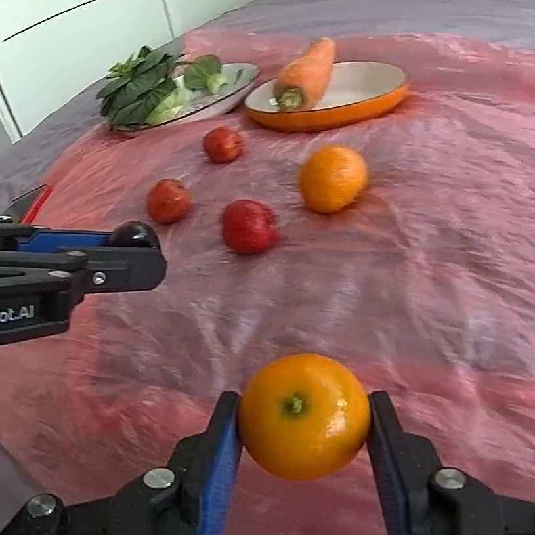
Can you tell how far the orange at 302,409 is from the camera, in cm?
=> Its depth is about 9.6cm.
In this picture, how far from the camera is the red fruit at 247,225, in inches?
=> Roughly 8.9in.
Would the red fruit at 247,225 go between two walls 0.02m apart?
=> No
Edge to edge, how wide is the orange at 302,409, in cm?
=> About 3.4cm, judging by the image.
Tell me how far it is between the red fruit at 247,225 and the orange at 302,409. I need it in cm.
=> Just about 15.0cm.
